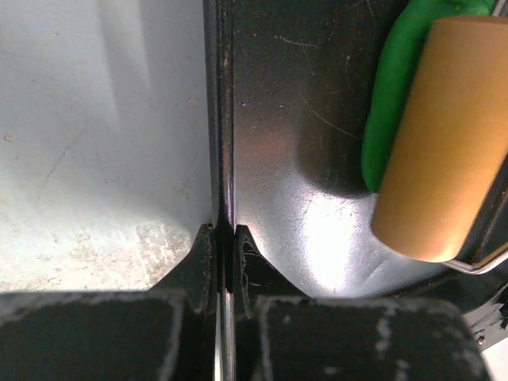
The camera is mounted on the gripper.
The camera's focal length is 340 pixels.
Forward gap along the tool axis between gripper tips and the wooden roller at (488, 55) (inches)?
1.1 inches
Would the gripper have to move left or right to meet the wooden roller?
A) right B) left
A
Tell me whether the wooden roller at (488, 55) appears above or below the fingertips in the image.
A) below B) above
B
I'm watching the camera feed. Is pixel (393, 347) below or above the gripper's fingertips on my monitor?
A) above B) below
B
